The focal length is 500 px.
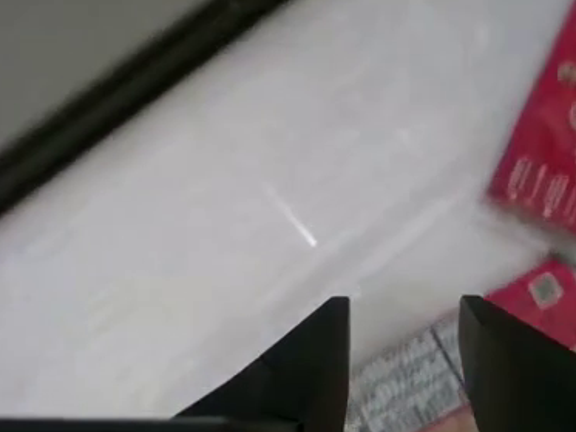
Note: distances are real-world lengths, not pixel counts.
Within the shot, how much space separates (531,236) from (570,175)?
37 millimetres

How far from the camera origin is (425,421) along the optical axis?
22.4cm

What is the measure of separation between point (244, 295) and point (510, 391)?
0.650ft

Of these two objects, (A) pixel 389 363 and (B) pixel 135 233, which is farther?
(B) pixel 135 233

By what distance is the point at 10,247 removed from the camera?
0.289m

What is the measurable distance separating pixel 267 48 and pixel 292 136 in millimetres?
55

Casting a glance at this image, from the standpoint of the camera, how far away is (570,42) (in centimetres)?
25.0

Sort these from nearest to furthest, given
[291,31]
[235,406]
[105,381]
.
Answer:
[235,406], [105,381], [291,31]

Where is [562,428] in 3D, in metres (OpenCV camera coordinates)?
(0.035, 0.027, 0.058)

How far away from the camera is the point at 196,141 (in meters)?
0.286

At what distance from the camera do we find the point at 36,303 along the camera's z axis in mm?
280

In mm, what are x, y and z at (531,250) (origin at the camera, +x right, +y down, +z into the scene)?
(126, 18, 244)

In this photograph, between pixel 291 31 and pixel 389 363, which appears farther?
pixel 291 31

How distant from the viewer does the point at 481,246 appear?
0.816ft

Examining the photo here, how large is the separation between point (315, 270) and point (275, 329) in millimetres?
36

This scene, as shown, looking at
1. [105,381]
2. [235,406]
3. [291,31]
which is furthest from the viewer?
[291,31]

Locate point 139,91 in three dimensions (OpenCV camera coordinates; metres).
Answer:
(-0.078, -0.067, 0.287)

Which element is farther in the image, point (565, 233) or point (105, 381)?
point (105, 381)

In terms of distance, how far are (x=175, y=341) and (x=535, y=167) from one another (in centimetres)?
20.5

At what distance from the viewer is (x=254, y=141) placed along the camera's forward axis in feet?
0.921

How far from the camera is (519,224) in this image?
248 millimetres

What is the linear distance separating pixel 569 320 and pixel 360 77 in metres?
0.169

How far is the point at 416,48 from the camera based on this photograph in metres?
0.278
